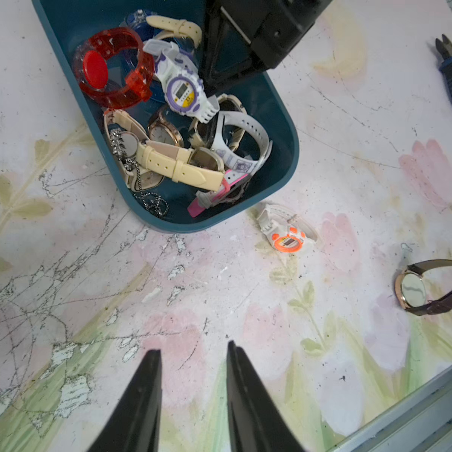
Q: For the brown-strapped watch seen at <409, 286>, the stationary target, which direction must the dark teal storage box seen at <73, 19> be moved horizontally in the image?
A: Right
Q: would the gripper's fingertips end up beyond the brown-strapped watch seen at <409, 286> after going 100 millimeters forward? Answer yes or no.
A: No
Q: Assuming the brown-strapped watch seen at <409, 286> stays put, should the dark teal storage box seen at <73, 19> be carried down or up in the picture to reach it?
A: Down
